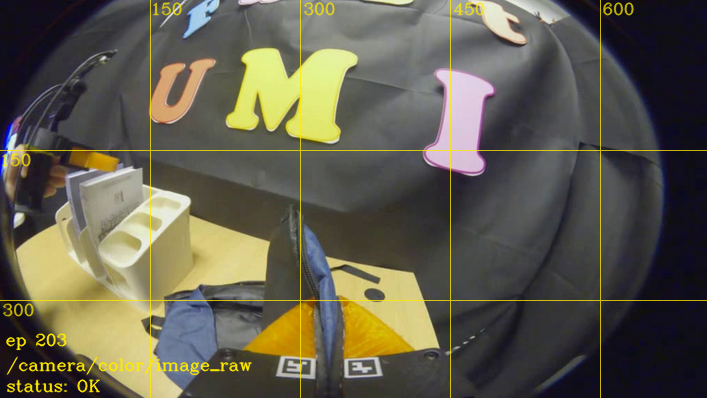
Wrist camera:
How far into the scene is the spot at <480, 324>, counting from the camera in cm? 59.4
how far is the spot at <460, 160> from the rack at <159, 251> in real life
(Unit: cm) 65.6
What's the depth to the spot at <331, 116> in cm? 54.2
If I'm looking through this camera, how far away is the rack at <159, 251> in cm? 27.3
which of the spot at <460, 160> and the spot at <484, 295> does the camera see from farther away spot at <484, 295>
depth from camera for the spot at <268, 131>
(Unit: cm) 56.6
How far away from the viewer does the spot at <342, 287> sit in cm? 54.8
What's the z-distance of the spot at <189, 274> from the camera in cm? 40.7
